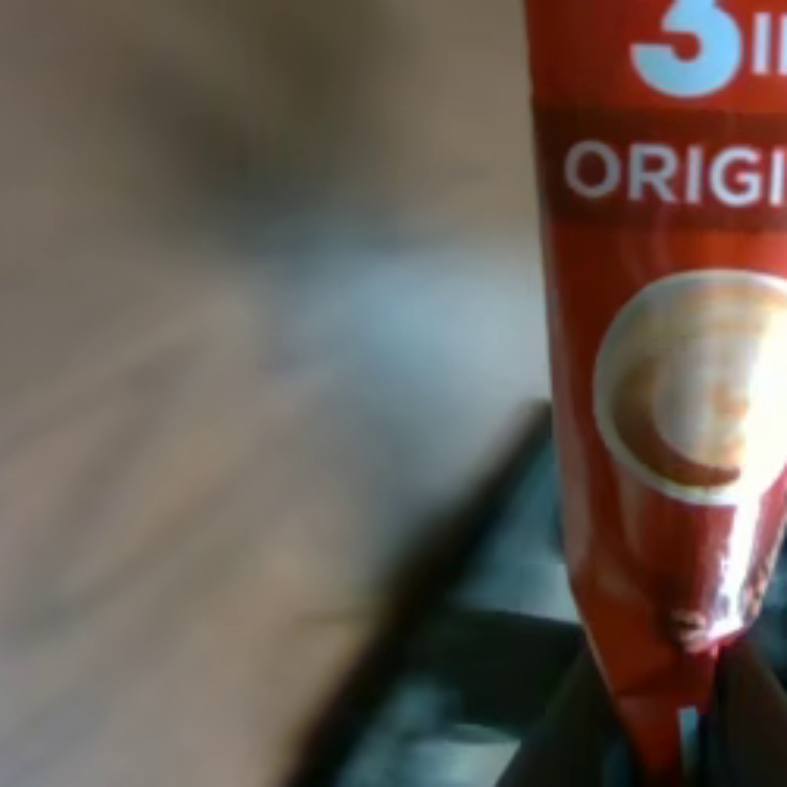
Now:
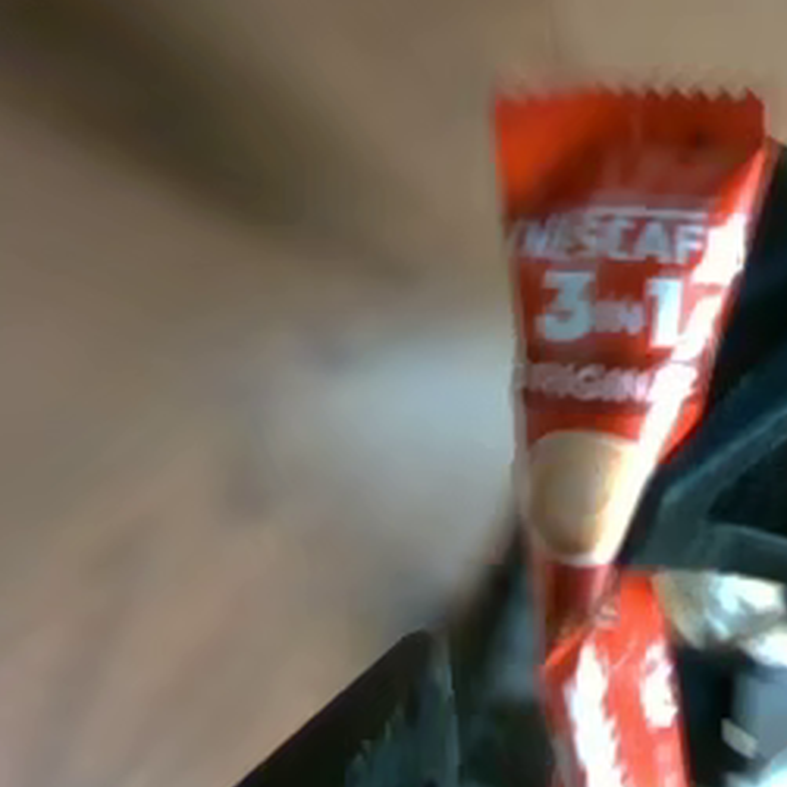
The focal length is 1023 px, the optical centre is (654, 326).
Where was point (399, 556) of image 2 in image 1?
[404, 449]
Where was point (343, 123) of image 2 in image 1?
[434, 14]
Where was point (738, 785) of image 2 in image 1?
hidden
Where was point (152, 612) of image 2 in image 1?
[170, 440]
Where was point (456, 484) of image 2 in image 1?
[468, 394]
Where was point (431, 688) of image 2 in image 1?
on the gripper
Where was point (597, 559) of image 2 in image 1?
moved
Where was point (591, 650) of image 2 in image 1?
moved
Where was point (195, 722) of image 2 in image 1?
[189, 558]
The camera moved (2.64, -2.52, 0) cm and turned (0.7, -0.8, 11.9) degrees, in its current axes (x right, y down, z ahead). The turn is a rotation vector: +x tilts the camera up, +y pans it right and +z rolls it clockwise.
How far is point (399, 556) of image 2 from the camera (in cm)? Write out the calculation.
In image 1: (404, 449)
Lens distortion: small
Corrected for the turn = (404, 449) rotated by (-0.7, 0.8, -11.9) degrees = (450, 509)
Parallax in x = 450 - 399 = 51 px
Pixels from centre = 450 - 654 = -204 px
Depth = (focal length * move right - pixels from centre * move ahead) / parallax = (1023 * 2.64 - (-204) * 0) / 51 = (2700.72 - 0) / 51 = 2700.72 / 51 = 53.0 cm
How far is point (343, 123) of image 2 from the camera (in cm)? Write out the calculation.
In image 1: (434, 14)
Lens distortion: small
Corrected for the turn = (434, 14) rotated by (-0.7, 0.8, -11.9) degrees = (392, 79)
Parallax in x = 392 - 343 = 49 px
Pixels from centre = 392 - 654 = -262 px
Depth = (focal length * move right - pixels from centre * move ahead) / parallax = (1023 * 2.64 - (-262) * 0) / 49 = (2700.72 - 0) / 49 = 2700.72 / 49 = 55.1 cm
